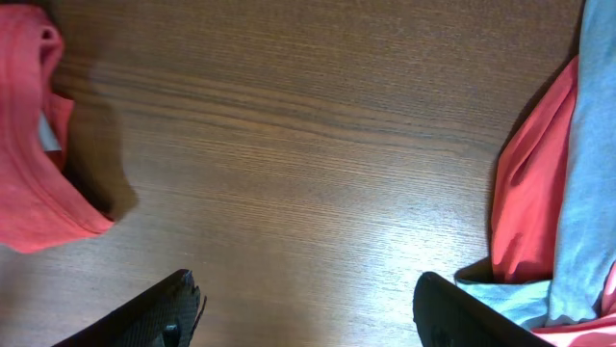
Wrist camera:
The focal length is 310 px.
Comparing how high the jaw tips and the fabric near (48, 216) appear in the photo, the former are lower.
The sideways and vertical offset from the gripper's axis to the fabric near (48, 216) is 223 mm to the left and 74 mm down.
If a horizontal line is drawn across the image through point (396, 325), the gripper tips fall above it.
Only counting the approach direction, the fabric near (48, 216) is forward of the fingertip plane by 154 mm.
